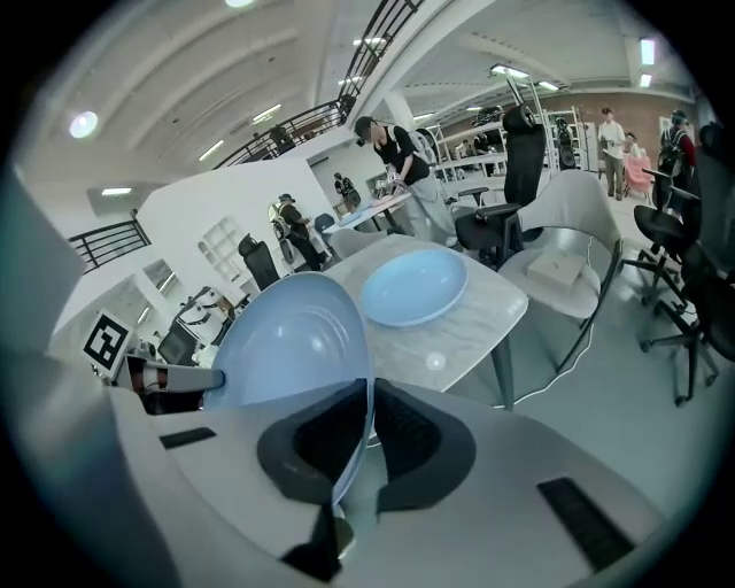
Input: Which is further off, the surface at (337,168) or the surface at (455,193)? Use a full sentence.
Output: Looking at the surface at (337,168) and the surface at (455,193), the one further back is the surface at (337,168).
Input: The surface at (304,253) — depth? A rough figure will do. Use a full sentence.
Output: Along the camera's viewing axis, the surface at (304,253) is 3.0 metres out.
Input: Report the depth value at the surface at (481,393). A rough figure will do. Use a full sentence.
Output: The distance between the lens and the surface at (481,393) is 0.7 metres.
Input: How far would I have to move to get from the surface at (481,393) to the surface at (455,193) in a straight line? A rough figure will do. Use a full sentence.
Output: The distance from the surface at (481,393) to the surface at (455,193) is 3.9 metres.
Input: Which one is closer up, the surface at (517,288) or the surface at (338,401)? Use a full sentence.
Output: Between the surface at (517,288) and the surface at (338,401), the one closer to the camera is the surface at (338,401).
